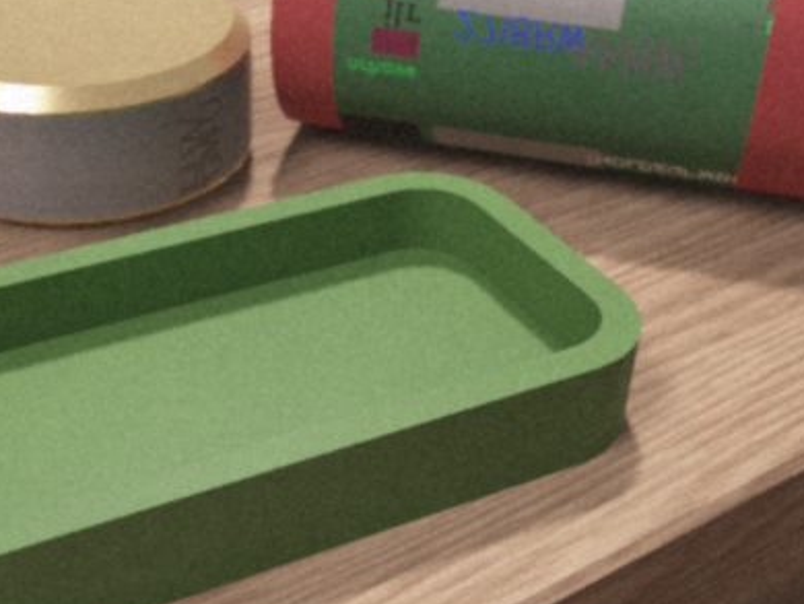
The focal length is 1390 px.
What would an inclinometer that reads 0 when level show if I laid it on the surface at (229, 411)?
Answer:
0°
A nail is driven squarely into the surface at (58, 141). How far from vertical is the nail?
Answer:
90°
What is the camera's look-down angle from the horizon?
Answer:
33°
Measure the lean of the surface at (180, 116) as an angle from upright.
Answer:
0°
